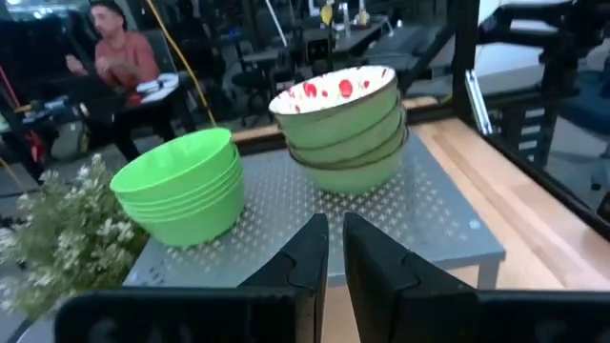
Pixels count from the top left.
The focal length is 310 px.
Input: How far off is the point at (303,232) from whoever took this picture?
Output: 87 mm
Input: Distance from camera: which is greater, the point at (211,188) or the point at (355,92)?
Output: The point at (355,92)
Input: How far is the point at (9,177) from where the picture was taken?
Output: 2933 mm
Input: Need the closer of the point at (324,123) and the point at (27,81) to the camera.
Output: The point at (324,123)
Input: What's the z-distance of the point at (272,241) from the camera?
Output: 282 mm
